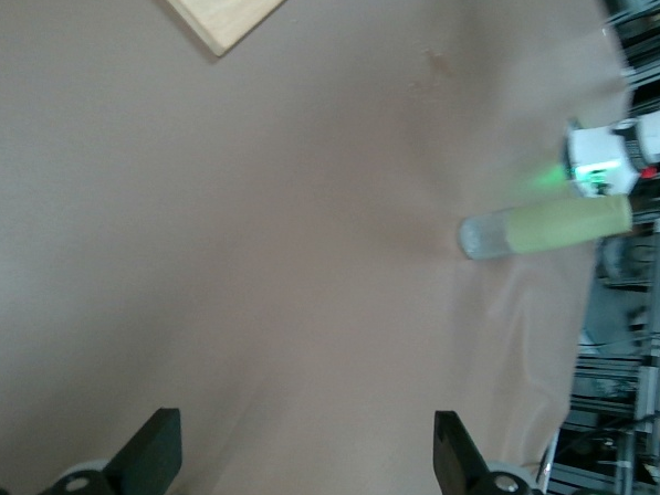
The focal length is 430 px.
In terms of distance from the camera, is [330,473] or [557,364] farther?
[557,364]

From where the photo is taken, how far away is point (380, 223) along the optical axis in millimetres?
581

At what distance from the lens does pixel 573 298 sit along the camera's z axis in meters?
0.952

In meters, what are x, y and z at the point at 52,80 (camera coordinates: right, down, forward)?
(-0.227, -0.137, 0.353)

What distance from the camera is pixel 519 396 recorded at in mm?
745

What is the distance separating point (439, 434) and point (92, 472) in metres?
0.102

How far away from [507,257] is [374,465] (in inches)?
18.11

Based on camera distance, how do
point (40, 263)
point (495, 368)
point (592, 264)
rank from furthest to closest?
1. point (592, 264)
2. point (495, 368)
3. point (40, 263)

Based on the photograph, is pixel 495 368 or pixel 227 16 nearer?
pixel 227 16

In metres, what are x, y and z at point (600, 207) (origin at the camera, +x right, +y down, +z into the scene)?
(0.343, -0.051, 0.533)

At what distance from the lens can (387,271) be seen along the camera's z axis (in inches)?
22.66

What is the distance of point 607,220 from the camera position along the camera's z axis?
0.532 meters

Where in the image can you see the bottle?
(543,227)

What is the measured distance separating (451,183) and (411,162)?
0.100 metres

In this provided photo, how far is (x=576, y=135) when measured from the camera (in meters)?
1.026

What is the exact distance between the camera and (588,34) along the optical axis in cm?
128.9

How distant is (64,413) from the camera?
1.068 ft

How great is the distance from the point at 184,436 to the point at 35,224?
21.5 cm
